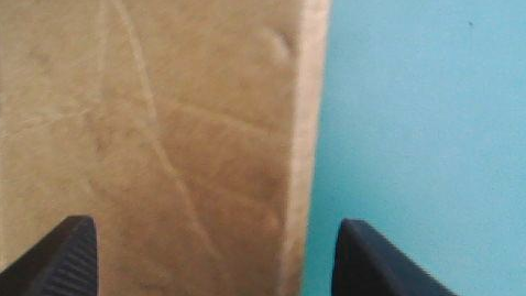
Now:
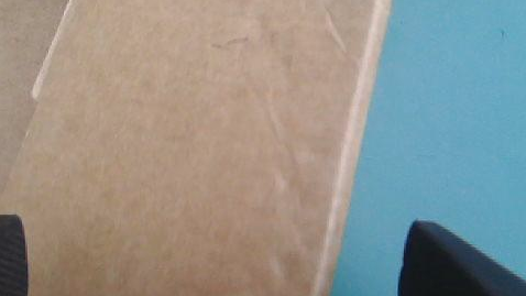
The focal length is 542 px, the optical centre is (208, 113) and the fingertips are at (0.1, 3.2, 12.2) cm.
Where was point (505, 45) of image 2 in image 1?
[474, 35]
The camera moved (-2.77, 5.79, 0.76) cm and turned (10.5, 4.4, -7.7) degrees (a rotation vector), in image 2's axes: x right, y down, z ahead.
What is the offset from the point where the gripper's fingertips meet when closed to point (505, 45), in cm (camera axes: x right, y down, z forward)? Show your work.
Match in image 1: (474, 35)
Lens distortion: small
Corrected for the turn = (474, 35) rotated by (-10.5, -4.4, 7.7) degrees = (424, 168)
Disparity in y = 168 - 45 = 123 px
Pixels from centre = 168 - 113 = 55 px
Depth = (focal length * move down - pixels from centre * move ahead) / disparity = (542 * 5.79 - 55 * 0.76) / 123 = (3138.18 - 41.8) / 123 = 3096.38 / 123 = 25.2 cm
Right of the camera ≈ 13.6 cm
Down from the camera ≈ -3.1 cm
From the fingertips = (right, down, depth) - fingertips = (13.6, -3.1, 25.2) - (0.1, 3.2, 12.2) = (13.5, -6.3, 13.0) cm
Between the fingers? no
